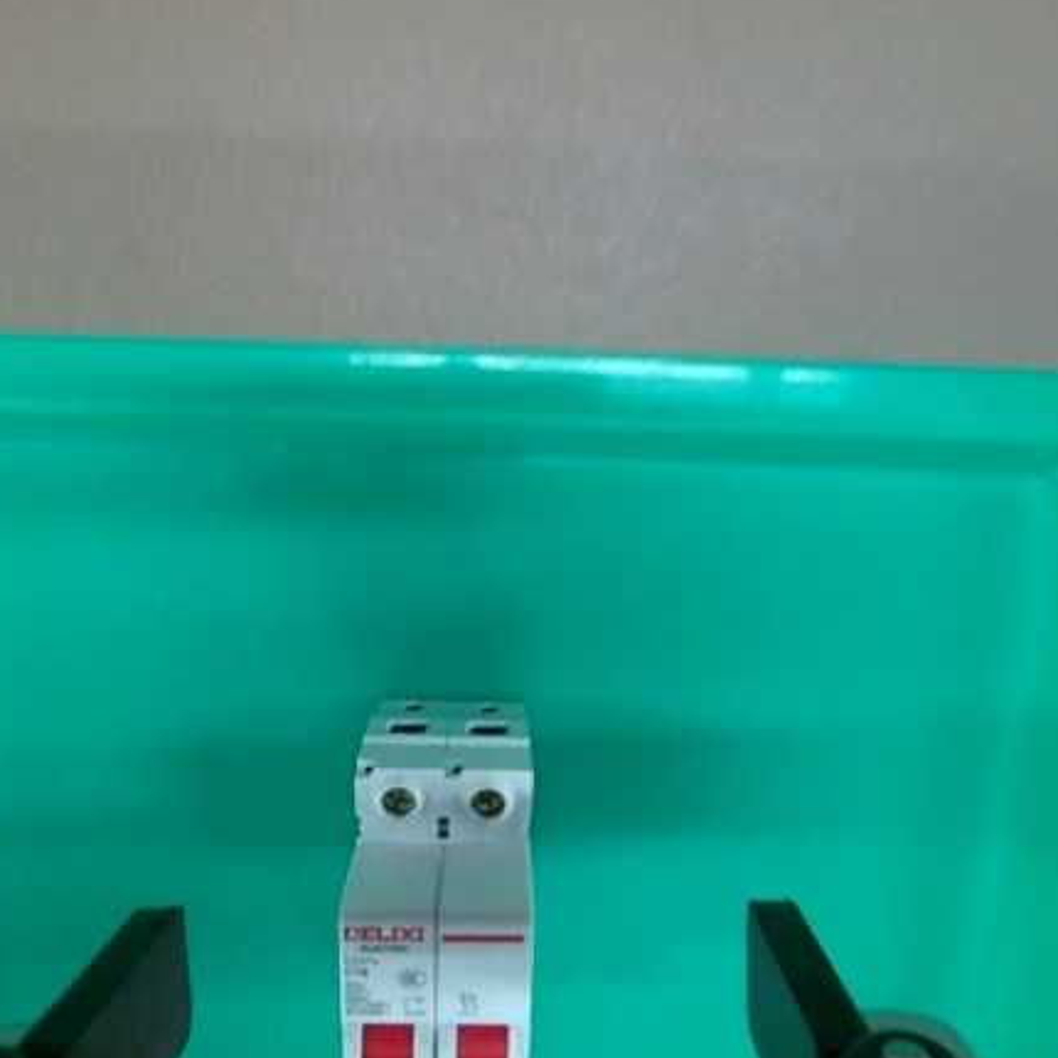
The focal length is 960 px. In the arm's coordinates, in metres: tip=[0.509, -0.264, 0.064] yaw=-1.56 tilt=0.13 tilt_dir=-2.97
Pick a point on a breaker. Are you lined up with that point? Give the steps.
Breaker: pixel (439, 896)
Spot straight below the gripper: (470, 867)
Error right in the image ≈ -0.006 m
Error up in the image ≈ -0.004 m
Image right, in the arm's axes = (cos(yaw), sin(yaw)) = (cos(-1.56), sin(-1.56)) = (0.011, -1.000)
Image up, in the arm's axes = (-sin(yaw), cos(yaw)) = (1.000, 0.011)
Move = error right * image right + error up * image up = -0.006 * (0.011, -1.000) + (-0.004) * (1.000, 0.011) = (-0.004, 0.006) m
New position = tip + move = (0.509, -0.264) + (-0.004, 0.006) = (0.505, -0.258) m
Distance to move = sqrt((-0.004)^2 + 0.006^2) = 0.007 m
Lined up (within 0.02 m)? 0.007 < 0.02, so yes
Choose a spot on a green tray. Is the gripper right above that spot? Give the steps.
Green tray: pixel (859, 638)
Spot straight below the gripper: (470, 867)
Error right in the image ≈ 0.093 m
Error up in the image ≈ 0.026 m
Image right, in the arm's axes = (cos(yaw), sin(yaw)) = (cos(-1.56), sin(-1.56)) = (0.011, -1.000)
Image up, in the arm's axes = (-sin(yaw), cos(yaw)) = (1.000, 0.011)
Move = error right * image right + error up * image up = 0.093 * (0.011, -1.000) + 0.026 * (1.000, 0.011) = (0.027, -0.093) m
New position = tip + move = (0.509, -0.264) + (0.027, -0.093) = (0.536, -0.357) m
Distance to move = sqrt(0.027^2 + (-0.093)^2) = 0.097 m
Lined up (within 0.02 m)? 0.097 >= 0.02, so no
